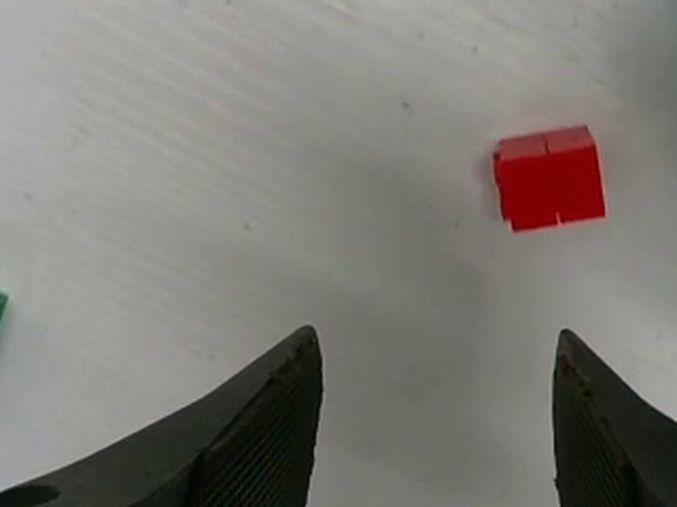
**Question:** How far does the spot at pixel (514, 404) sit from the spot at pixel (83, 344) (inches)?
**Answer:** 4.2 inches

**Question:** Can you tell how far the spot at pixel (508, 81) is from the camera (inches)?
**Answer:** 6.8 inches

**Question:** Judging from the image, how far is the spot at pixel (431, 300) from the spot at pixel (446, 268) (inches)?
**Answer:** 0.4 inches

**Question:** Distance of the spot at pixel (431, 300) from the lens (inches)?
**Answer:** 7.7 inches

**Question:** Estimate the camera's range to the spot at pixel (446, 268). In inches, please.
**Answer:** 7.6 inches

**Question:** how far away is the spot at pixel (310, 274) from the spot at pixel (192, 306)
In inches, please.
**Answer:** 1.2 inches

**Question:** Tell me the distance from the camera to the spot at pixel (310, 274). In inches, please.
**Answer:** 7.8 inches

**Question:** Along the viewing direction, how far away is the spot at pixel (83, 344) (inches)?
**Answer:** 8.5 inches

